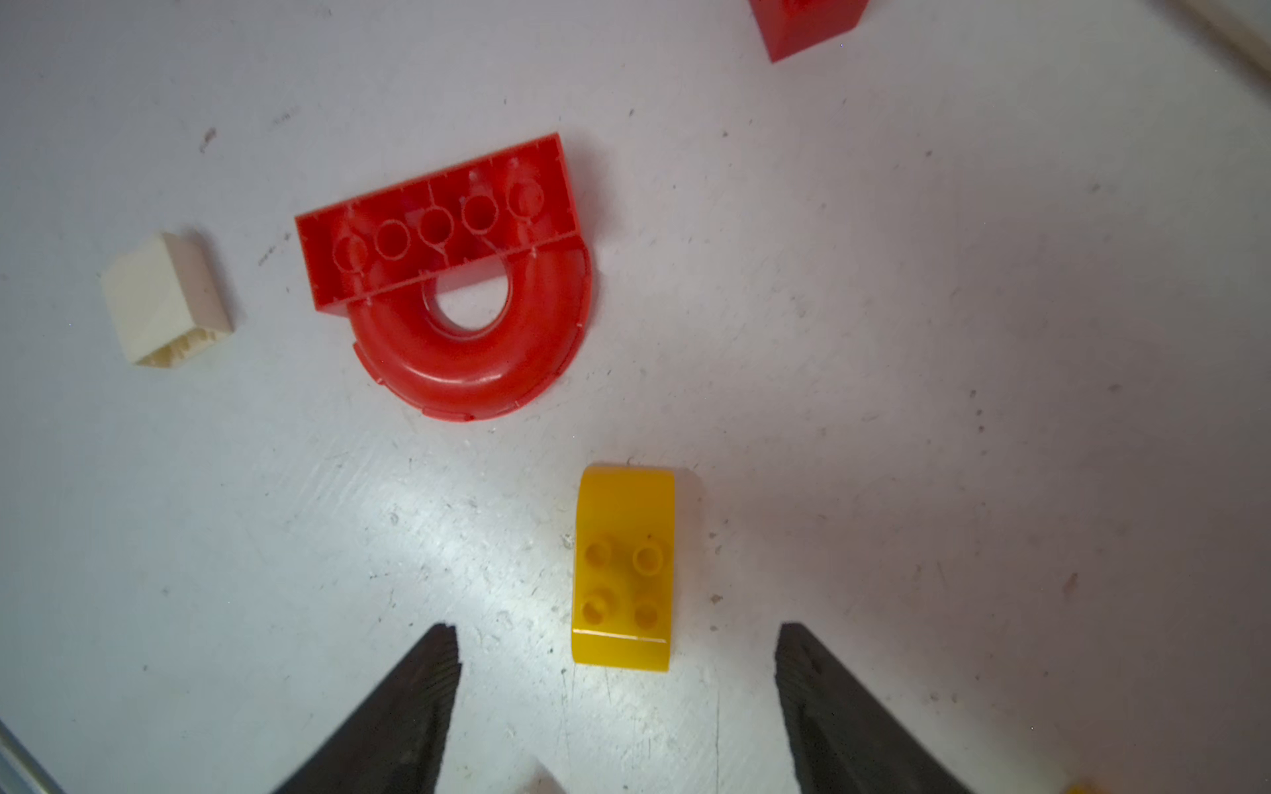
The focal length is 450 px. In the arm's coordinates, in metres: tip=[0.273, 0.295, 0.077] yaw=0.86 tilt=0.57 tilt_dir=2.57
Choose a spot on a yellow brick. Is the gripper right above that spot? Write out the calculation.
Yellow brick: at (623, 571)
Going straight down, the gripper lands at: (629, 582)
Offset right in the picture ≈ -0.003 m
Offset up in the picture ≈ 0.003 m
Picture right, in the arm's axes = (cos(yaw), sin(yaw)) = (cos(0.86), sin(0.86)) = (0.652, 0.758)
Picture up, in the arm's axes = (-sin(yaw), cos(yaw)) = (-0.758, 0.652)
Move = offset right × picture right + offset up × picture up = -0.003 × (0.652, 0.758) + 0.003 × (-0.758, 0.652) = (-0.004, 0.000) m
Goal = tip + move = (0.273, 0.295) + (-0.004, 0.000) = (0.269, 0.295) m
Length of the move = √((-0.004)² + 0.000²) = 0.004 m
Lined up (within 0.02 m)? 0.004 < 0.02, so yes
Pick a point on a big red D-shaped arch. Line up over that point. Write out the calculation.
Big red D-shaped arch: at (447, 275)
Going straight down, the gripper lands at: (629, 582)
Offset right in the picture ≈ -0.064 m
Offset up in the picture ≈ 0.096 m
Picture right, in the arm's axes = (cos(yaw), sin(yaw)) = (cos(0.86), sin(0.86)) = (0.652, 0.758)
Picture up, in the arm's axes = (-sin(yaw), cos(yaw)) = (-0.758, 0.652)
Move = offset right × picture right + offset up × picture up = -0.064 × (0.652, 0.758) + 0.096 × (-0.758, 0.652) = (-0.114, 0.014) m
Goal = tip + move = (0.273, 0.295) + (-0.114, 0.014) = (0.159, 0.309) m
Length of the move = √((-0.114)² + 0.014²) = 0.115 m
Lined up before moving (within 0.02 m)? 0.115 ≥ 0.02, so no
